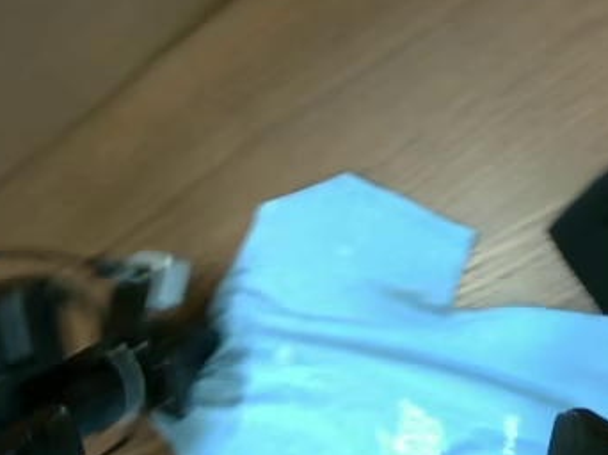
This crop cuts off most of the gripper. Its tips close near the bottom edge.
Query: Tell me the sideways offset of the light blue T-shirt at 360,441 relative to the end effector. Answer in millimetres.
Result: Right by 38 mm.
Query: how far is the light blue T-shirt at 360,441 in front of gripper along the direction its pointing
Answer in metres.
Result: Approximately 0.307 m.
